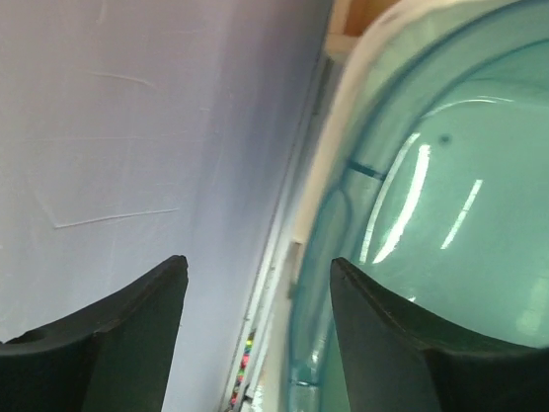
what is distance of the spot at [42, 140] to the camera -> 177 mm
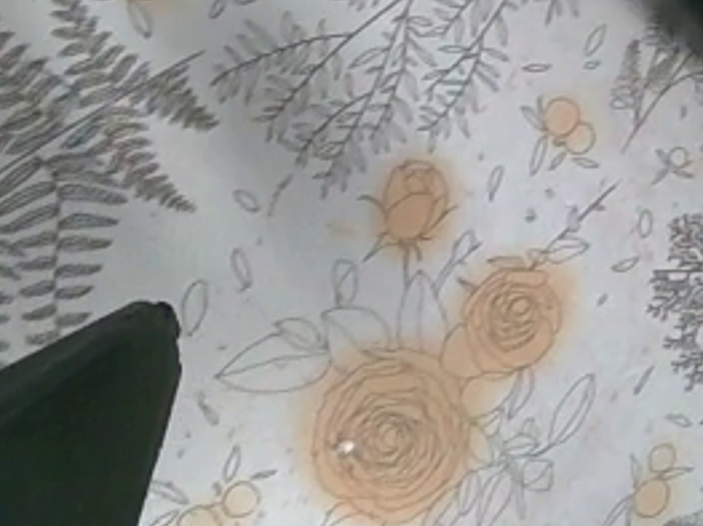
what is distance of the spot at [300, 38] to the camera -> 238 mm
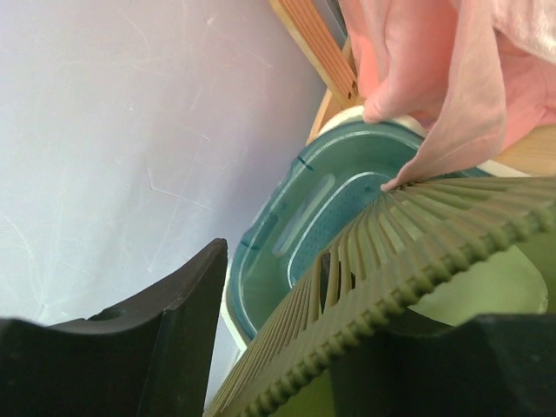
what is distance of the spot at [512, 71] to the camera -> 429 mm
